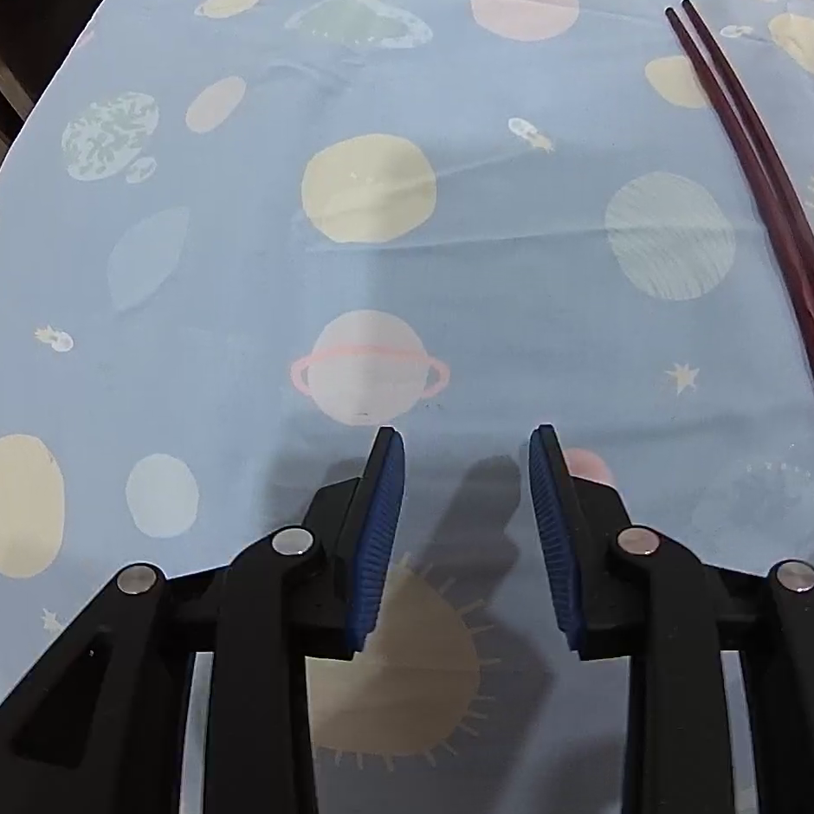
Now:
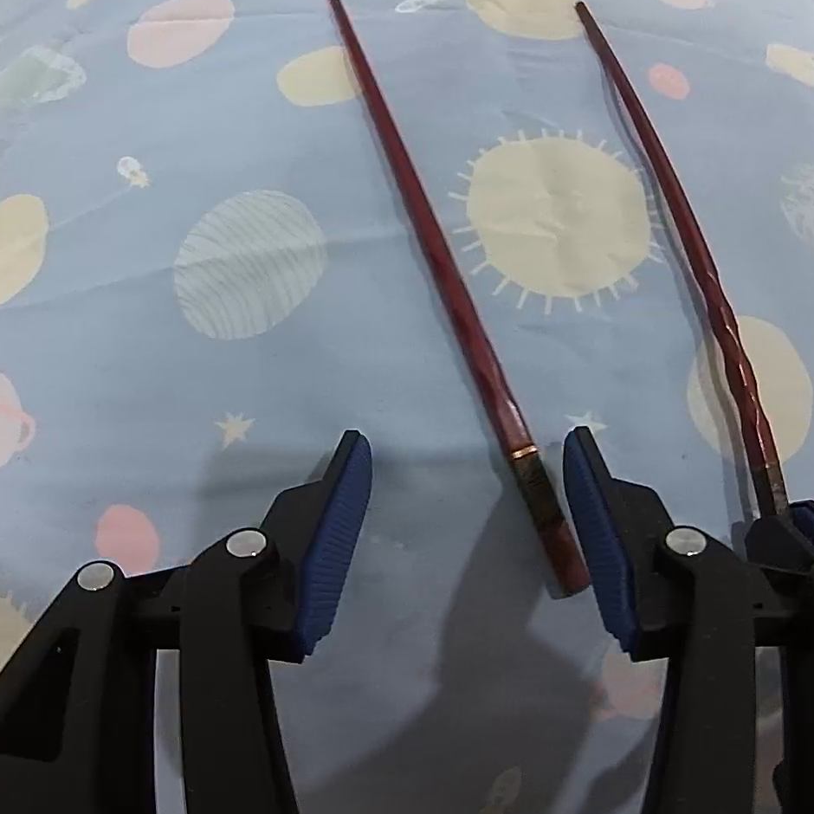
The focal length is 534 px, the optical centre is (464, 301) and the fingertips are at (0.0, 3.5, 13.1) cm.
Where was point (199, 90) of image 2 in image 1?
[573, 71]
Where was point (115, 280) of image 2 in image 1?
[538, 233]
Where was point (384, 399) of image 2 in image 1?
[784, 362]
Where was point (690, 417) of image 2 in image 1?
out of view
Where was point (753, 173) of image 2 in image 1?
out of view
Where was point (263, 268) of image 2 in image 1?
[687, 240]
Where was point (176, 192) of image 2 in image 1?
[582, 161]
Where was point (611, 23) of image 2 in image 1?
out of view
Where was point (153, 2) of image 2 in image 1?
out of view
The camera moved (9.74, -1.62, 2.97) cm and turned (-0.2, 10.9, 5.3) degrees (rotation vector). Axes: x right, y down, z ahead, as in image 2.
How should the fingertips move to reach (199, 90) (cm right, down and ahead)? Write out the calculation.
Match in image 1: (573, 71)
Lens distortion: too large to triangulate
Estimated depth ~ 17.4 cm
Right of the camera ~ -10.1 cm
Down from the camera ~ -8.0 cm
Offset = (right, down, depth) - fingertips = (-10.1, -8.0, 17.4) - (0.0, 3.5, 13.1) = (-10.1, -11.5, 4.3) cm
If I closed now, would that point be between the fingertips? no
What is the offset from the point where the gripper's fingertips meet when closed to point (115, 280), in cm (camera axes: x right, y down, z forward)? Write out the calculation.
Match in image 1: (538, 233)
Lens distortion: too large to triangulate
Estimated depth ~ 14.0 cm
Right of the camera ~ -10.8 cm
Down from the camera ~ -0.7 cm
Offset = (right, down, depth) - fingertips = (-10.8, -0.7, 14.0) - (0.0, 3.5, 13.1) = (-10.8, -4.2, 0.9) cm
If I closed now, would that point be between the fingertips? no
